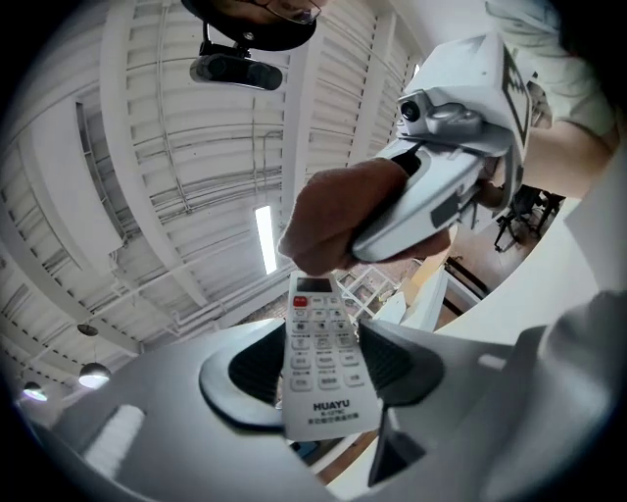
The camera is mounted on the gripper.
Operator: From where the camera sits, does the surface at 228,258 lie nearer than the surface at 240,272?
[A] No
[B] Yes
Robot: B
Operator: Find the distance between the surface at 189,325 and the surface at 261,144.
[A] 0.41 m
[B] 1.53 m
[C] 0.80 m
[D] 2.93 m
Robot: D
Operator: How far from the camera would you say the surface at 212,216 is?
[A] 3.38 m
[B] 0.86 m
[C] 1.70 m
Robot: C
